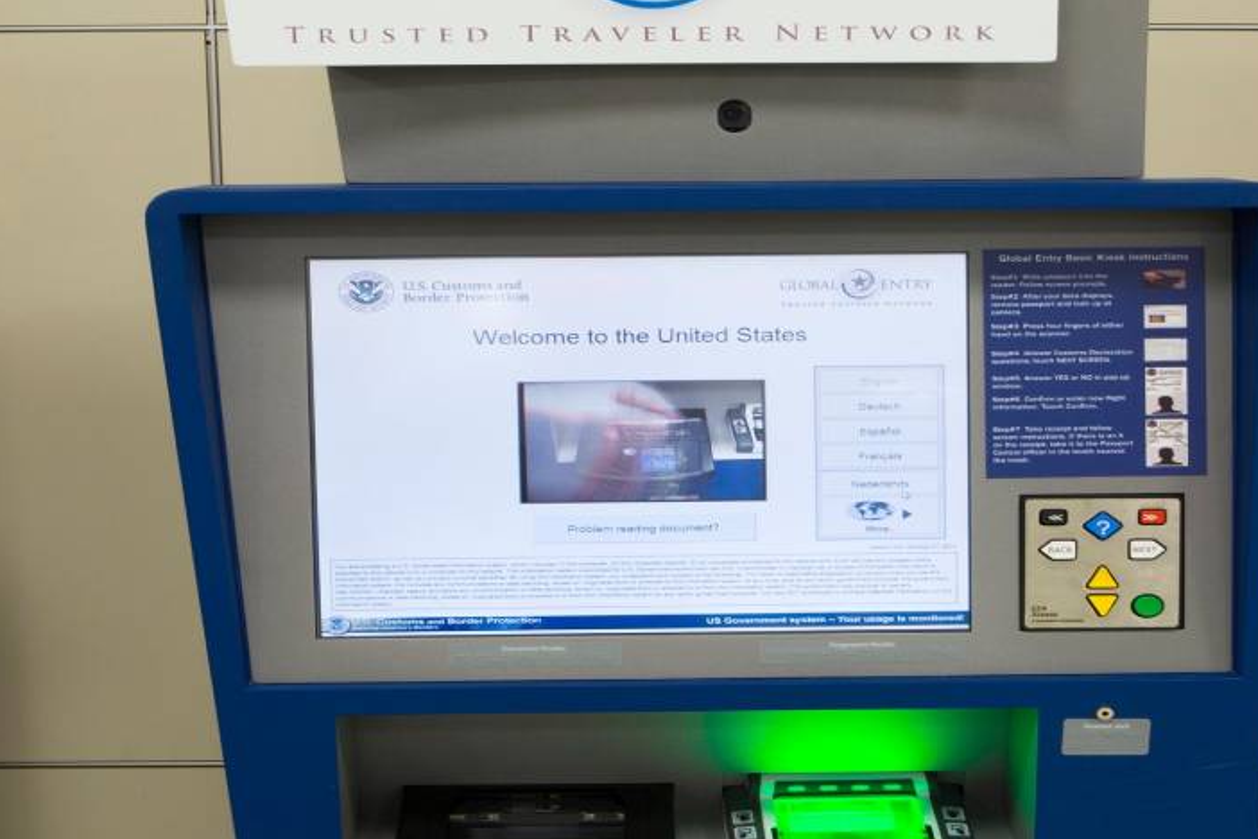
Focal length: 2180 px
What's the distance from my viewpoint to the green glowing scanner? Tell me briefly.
The camera sees the green glowing scanner at a depth of 1.3 m.
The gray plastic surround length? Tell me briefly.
The longest side of the gray plastic surround is approximately 0.6 m.
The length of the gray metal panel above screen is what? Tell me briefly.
Measured end to end, the gray metal panel above screen is approximately 0.5 m.
